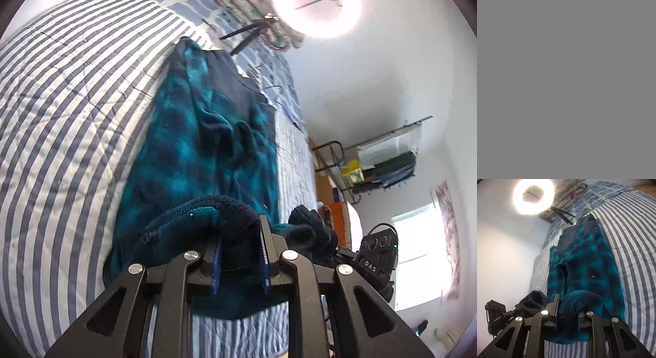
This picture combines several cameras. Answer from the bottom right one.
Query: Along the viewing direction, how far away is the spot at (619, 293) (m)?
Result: Around 0.160 meters.
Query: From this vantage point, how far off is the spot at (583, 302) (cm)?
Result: Around 8.7 centimeters.
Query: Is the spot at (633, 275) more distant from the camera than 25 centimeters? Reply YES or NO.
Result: NO.
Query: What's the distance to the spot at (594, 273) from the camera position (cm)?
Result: Around 21.7 centimeters.
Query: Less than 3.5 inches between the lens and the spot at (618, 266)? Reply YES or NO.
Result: NO.
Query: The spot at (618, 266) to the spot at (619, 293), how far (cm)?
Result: Around 7.0 centimeters.
